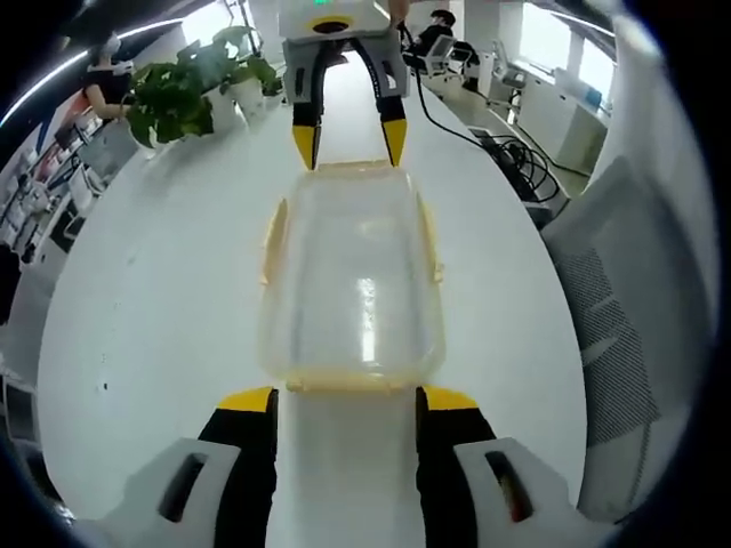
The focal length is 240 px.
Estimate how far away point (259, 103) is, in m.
0.437
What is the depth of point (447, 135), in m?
0.354
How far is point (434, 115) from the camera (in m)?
0.397
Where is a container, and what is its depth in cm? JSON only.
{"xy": [351, 307], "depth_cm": 21.0}
